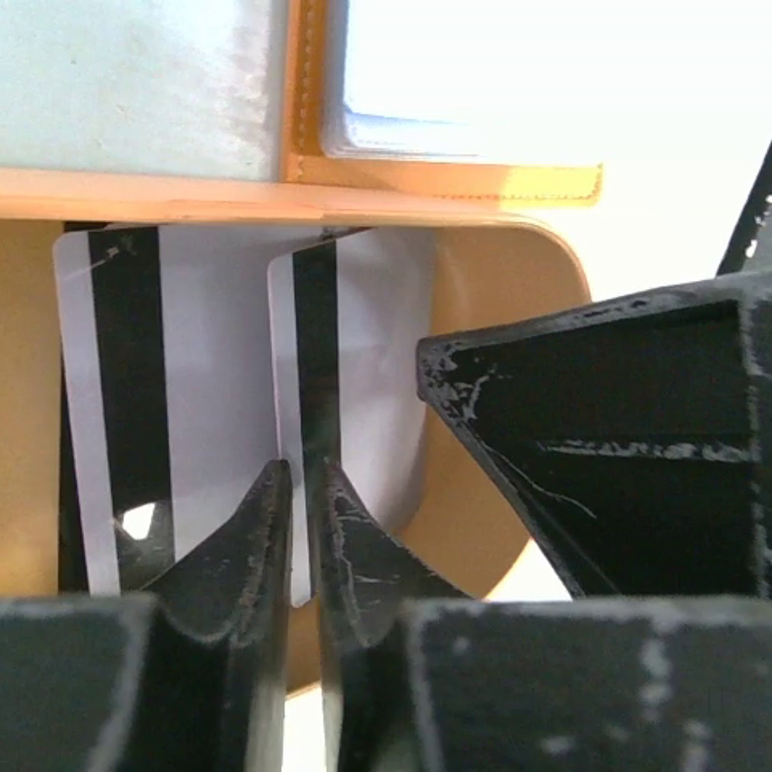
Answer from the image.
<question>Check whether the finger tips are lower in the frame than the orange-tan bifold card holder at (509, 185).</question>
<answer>yes</answer>
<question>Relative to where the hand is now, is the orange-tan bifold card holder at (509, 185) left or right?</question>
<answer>right</answer>
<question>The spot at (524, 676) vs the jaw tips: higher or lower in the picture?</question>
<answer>lower</answer>
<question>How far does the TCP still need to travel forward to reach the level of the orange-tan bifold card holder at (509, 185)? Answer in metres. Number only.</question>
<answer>0.074</answer>
